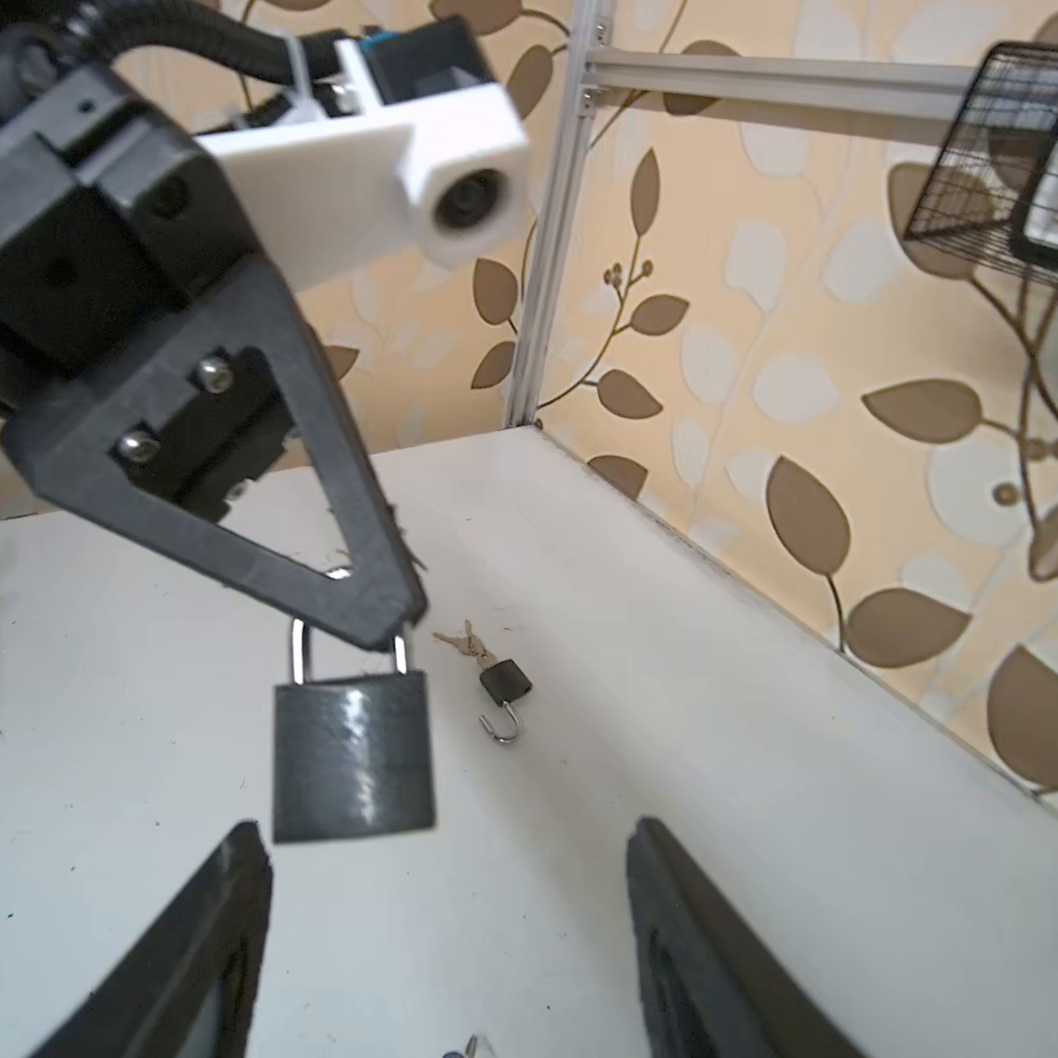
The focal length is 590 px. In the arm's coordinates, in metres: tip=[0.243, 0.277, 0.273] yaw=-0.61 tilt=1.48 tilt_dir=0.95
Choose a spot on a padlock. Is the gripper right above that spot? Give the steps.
Padlock: at (352, 760)
Going straight down, the gripper lands: below the image
Gap right in the image ~ -0.017 m
Gap up in the image ~ 0.019 m
Image right, in the arm's axes = (cos(yaw), sin(yaw)) = (cos(-0.61), sin(-0.61)) = (0.820, -0.573)
Image up, in the arm's axes = (-sin(yaw), cos(yaw)) = (0.573, 0.820)
Move = gap right * image right + gap up * image up = -0.017 * (0.820, -0.573) + 0.019 * (0.573, 0.820) = (-0.003, 0.025) m
Goal = tip + move = (0.243, 0.277) + (-0.003, 0.025) = (0.240, 0.302) m
Distance to move = sqrt((-0.003)**2 + 0.025**2) = 0.025 m
Lined up (within 0.02 m)? 0.025 >= 0.02, so no
